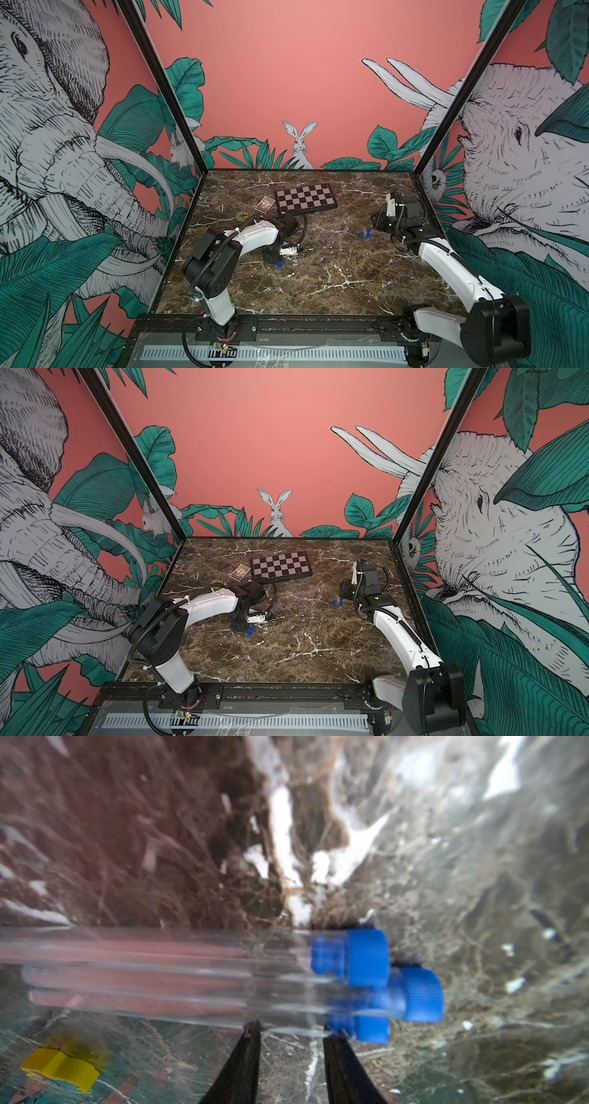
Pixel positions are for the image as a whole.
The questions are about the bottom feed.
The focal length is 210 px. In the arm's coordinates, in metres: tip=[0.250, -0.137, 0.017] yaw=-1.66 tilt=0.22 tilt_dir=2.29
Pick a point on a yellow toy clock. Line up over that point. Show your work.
Yellow toy clock: pixel (60, 1068)
Where the gripper would land: (290, 1024)
Offset right in the picture ≈ -0.196 m
Offset up in the picture ≈ -0.103 m
Picture right, in the arm's axes = (cos(yaw), sin(yaw)) = (cos(-1.66), sin(-1.66)) = (-0.089, -0.996)
Picture up, in the arm's axes = (-sin(yaw), cos(yaw)) = (0.996, -0.089)
Move = offset right * picture right + offset up * picture up = -0.196 * (-0.089, -0.996) + (-0.103) * (0.996, -0.089) = (-0.085, 0.204) m
Target = tip + move = (0.250, -0.137) + (-0.085, 0.204) = (0.165, 0.067) m
Distance to move = sqrt((-0.085)^2 + 0.204^2) = 0.221 m
Already lined up (within 0.02 m)? 0.221 >= 0.02, so no
